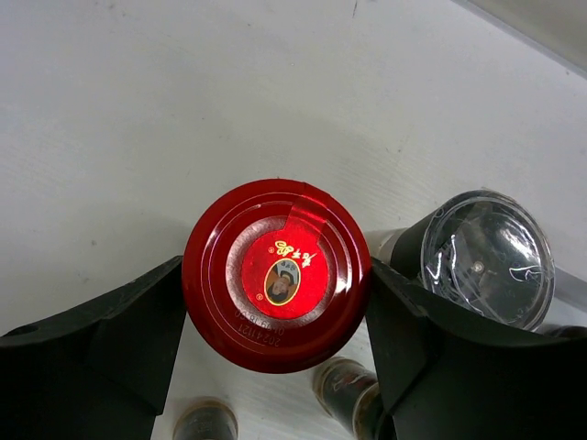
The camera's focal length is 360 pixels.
> Tell me the depth offset from the spot at (147, 52) to the spot at (575, 165). Answer in a sentence.
The distance from the camera to the spot at (575, 165) exceeds that to the spot at (147, 52) by 6.9 cm.
> Quick one: the spot at (420, 348) nearer the lens than the spot at (66, 241)? (yes/no)
yes
> what depth is the spot at (60, 309) at
Answer in a sentence.
From the viewpoint of this photo, the spot at (60, 309) is 22.2 cm away.
